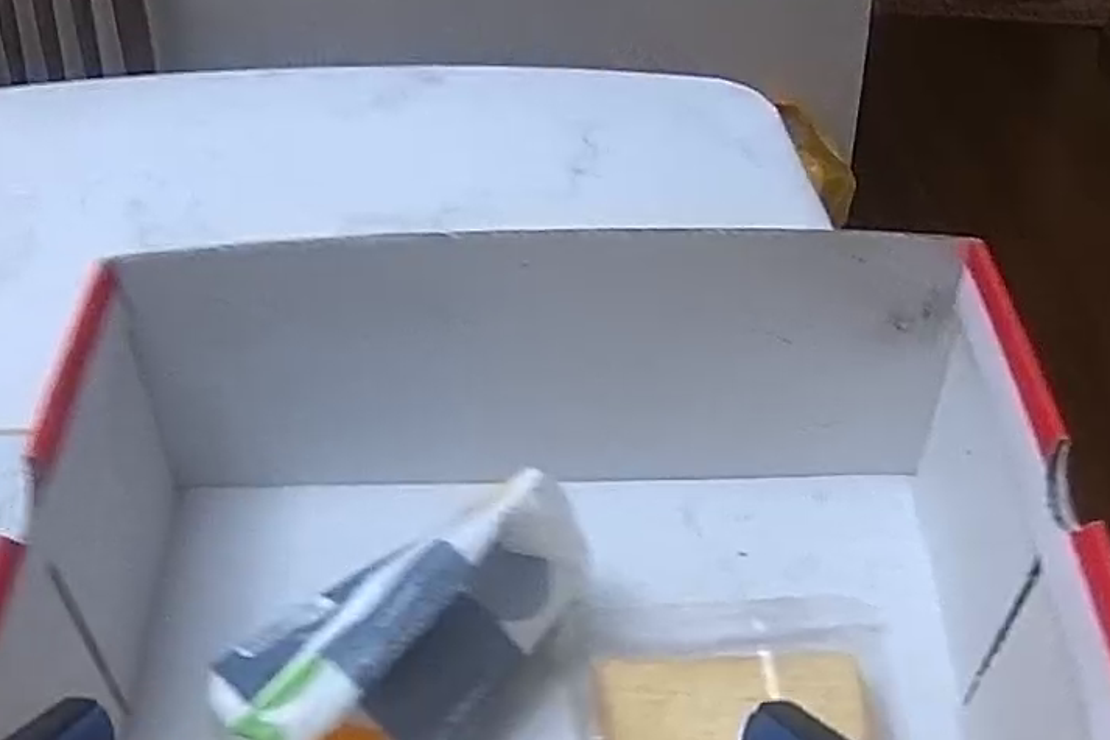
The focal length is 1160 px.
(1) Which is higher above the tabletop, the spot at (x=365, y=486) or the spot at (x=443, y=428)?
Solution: spot at (x=443, y=428)
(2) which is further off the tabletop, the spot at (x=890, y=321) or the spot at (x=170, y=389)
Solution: spot at (x=890, y=321)
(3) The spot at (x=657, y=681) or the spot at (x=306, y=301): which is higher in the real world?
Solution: spot at (x=306, y=301)
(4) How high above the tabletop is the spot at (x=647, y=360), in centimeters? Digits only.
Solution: 6.0
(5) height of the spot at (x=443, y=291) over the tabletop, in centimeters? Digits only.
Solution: 9.0
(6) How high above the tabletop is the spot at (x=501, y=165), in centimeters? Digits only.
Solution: 0.0
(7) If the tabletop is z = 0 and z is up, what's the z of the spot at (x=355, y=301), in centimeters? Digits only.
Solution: 8.7
